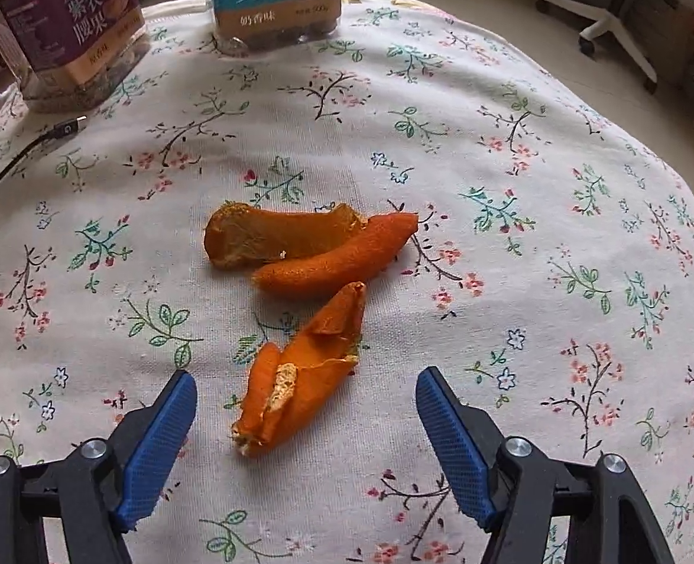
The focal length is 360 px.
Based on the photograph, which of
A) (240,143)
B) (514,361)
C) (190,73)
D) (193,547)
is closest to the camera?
(193,547)

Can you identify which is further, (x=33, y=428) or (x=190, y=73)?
(x=190, y=73)

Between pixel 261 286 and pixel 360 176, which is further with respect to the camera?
pixel 360 176

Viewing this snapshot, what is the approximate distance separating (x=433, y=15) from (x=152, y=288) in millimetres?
325

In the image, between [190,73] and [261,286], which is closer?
[261,286]

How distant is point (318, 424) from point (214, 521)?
0.06 meters

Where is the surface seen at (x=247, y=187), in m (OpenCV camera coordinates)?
(-0.048, -0.047, 0.169)

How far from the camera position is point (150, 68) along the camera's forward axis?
0.20 metres

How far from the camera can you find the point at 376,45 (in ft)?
0.73

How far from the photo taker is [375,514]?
0.11m

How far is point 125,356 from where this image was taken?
12.9 centimetres

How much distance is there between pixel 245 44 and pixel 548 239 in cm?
23.1

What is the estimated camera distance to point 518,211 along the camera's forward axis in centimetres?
17.6

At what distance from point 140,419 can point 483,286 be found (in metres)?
0.14

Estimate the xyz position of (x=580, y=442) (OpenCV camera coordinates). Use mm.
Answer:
(108, 71, 129)

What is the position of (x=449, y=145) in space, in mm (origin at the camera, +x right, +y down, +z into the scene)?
(60, -77, 192)

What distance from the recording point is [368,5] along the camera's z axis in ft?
0.86

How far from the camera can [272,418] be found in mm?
104

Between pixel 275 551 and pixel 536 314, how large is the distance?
0.15 m

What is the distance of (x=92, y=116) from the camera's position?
0.18m

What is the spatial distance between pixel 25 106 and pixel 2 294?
0.632ft

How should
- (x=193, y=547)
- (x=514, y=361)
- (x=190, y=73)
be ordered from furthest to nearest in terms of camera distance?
(x=190, y=73)
(x=514, y=361)
(x=193, y=547)

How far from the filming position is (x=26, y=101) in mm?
175
